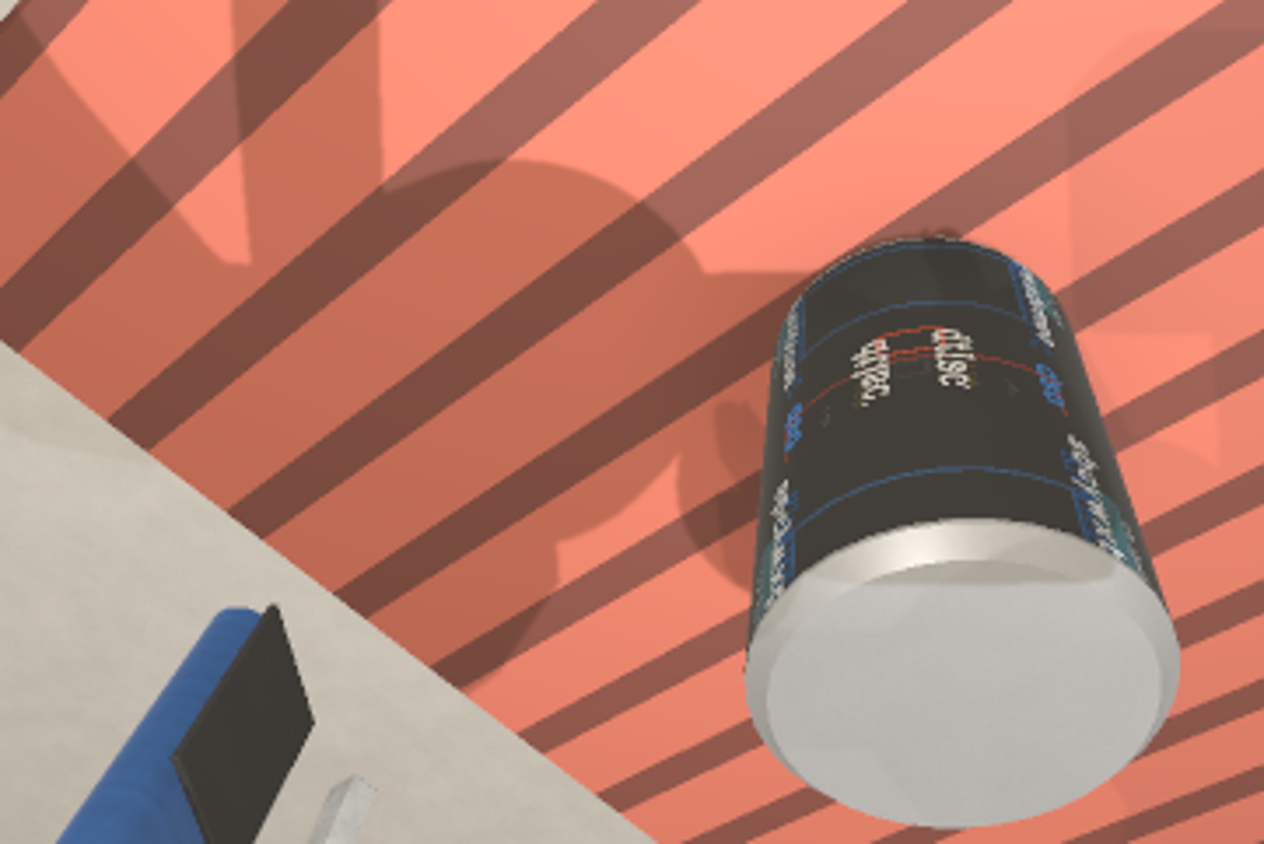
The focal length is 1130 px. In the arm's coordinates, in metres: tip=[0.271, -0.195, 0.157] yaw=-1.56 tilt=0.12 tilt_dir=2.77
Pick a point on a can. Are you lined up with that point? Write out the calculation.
Can: pixel (947, 548)
Where the gripper would land: (820, 88)
Error right in the image ≈ 0.021 m
Error up in the image ≈ -0.035 m
Image right, in the arm's axes = (cos(yaw), sin(yaw)) = (cos(-1.56), sin(-1.56)) = (0.011, -1.000)
Image up, in the arm's axes = (-sin(yaw), cos(yaw)) = (1.000, 0.011)
Move = error right * image right + error up * image up = 0.021 * (0.011, -1.000) + (-0.035) * (1.000, 0.011) = (-0.035, -0.021) m
Target = tip + move = (0.271, -0.195) + (-0.035, -0.021) = (0.236, -0.216) m
Distance to move = sqrt((-0.035)^2 + (-0.021)^2) = 0.041 m
Lined up (within 0.02 m)? 0.041 >= 0.02, so no
